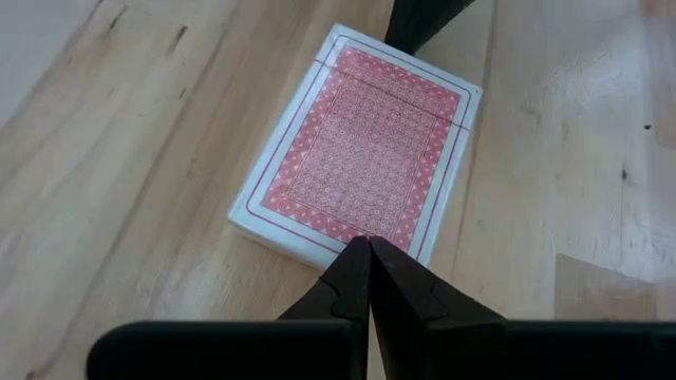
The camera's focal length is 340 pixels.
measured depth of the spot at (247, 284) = 12.0cm.
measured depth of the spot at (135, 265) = 11.6cm.
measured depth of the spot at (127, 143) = 12.8cm.
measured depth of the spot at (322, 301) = 6.5cm.
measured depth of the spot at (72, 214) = 11.7cm.
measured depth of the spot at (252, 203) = 11.0cm.
